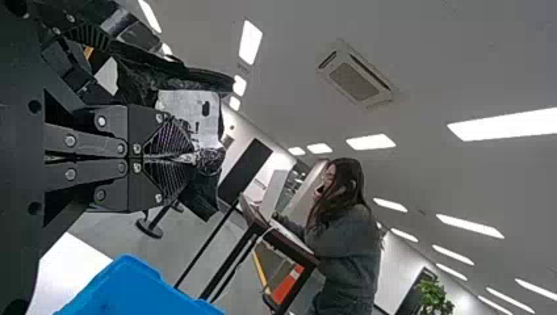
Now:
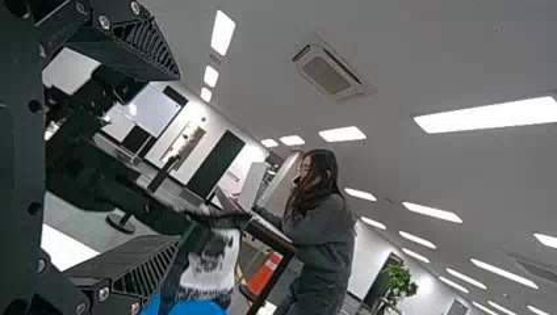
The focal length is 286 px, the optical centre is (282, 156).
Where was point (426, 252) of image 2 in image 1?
[463, 269]
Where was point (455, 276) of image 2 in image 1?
[496, 296]
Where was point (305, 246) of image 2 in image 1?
[327, 258]
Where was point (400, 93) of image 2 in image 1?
[431, 99]
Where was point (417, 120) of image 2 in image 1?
[451, 127]
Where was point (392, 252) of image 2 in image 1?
[425, 267]
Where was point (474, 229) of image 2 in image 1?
[517, 246]
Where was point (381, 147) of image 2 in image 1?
[412, 156]
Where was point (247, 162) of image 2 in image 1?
[272, 169]
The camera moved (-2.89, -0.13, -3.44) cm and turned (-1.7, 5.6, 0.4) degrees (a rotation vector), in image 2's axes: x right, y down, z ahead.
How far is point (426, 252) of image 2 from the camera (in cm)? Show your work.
Match in image 1: (463, 269)
Lens distortion: small
With the camera's turn undone = (463, 269) rotated by (1.7, -5.6, -0.4) degrees = (425, 252)
Parallax in x = 425 - 426 = -1 px, too small to triangulate
Depth: about 677.3 cm
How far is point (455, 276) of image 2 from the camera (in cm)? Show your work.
Match in image 1: (496, 296)
Lens distortion: small
With the camera's turn undone = (496, 296) rotated by (1.7, -5.6, -0.4) degrees = (454, 276)
Parallax in x = 454 - 455 = -1 px, too small to triangulate
Depth: about 669.6 cm
